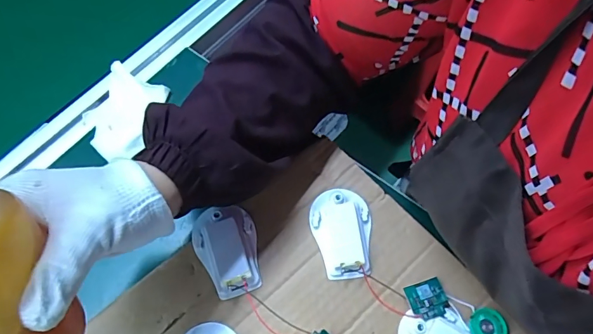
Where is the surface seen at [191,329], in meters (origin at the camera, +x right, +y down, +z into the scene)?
(-0.084, 0.131, 0.325)

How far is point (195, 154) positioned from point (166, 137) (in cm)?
2.3

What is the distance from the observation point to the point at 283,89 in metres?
0.325

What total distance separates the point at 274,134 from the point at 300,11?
4.19 inches

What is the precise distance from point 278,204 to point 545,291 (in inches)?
8.64

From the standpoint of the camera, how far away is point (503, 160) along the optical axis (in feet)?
0.807

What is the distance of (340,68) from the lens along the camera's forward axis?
351mm

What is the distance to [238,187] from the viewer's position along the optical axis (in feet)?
0.965

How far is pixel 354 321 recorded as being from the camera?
32.9cm

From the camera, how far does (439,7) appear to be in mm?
277

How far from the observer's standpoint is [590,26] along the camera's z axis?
7.68 inches

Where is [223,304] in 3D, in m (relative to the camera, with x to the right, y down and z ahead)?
(-0.061, 0.114, 0.335)

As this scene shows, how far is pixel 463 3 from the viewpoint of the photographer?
259mm

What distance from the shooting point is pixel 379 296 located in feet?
1.104

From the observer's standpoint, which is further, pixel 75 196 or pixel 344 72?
pixel 344 72

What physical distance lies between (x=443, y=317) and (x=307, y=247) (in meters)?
0.124

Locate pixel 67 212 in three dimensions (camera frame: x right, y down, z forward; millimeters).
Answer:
(-125, 25, 224)

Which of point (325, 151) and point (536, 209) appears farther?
point (325, 151)

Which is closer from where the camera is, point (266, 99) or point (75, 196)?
point (75, 196)

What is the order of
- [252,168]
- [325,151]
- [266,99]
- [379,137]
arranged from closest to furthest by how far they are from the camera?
[252,168], [266,99], [325,151], [379,137]

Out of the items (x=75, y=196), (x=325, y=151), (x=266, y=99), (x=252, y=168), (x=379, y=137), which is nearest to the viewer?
(x=75, y=196)

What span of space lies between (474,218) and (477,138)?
0.186 feet

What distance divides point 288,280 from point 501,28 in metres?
0.240
